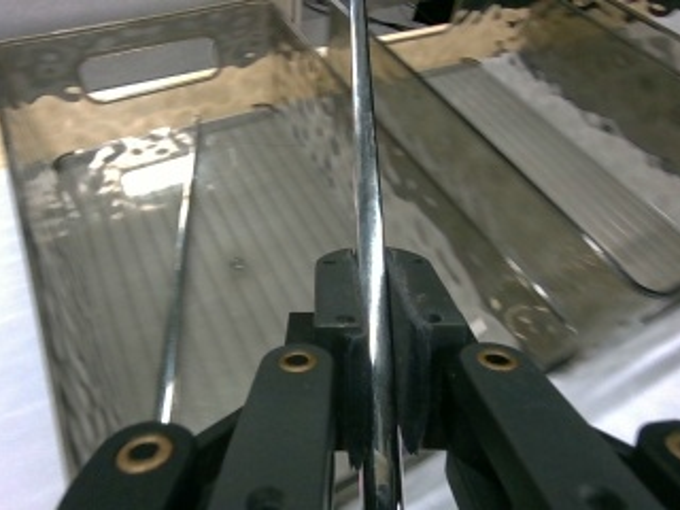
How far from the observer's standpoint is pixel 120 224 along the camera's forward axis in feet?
0.842

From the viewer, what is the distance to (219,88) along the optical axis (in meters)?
0.309

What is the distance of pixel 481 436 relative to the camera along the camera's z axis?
6.2 cm

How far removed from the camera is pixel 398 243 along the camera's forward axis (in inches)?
9.31

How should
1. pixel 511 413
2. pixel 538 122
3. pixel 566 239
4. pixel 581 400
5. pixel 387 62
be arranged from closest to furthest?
pixel 511 413, pixel 566 239, pixel 581 400, pixel 387 62, pixel 538 122

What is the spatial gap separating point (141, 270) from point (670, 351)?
28.0 cm

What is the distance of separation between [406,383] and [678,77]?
11.54 inches

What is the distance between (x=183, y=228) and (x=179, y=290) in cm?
4.0

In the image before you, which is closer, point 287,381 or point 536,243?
point 287,381

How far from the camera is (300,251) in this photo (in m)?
0.256

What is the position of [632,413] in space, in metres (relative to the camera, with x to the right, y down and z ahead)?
(0.138, 0.075, 0.219)

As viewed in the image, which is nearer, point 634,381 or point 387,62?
point 634,381

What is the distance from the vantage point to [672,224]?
297 mm

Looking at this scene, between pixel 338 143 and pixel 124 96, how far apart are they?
14.3 cm

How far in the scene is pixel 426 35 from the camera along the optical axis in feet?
1.204

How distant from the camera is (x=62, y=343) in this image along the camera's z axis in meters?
0.146

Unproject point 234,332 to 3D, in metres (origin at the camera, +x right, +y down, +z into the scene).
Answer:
(-0.051, 0.038, 0.223)
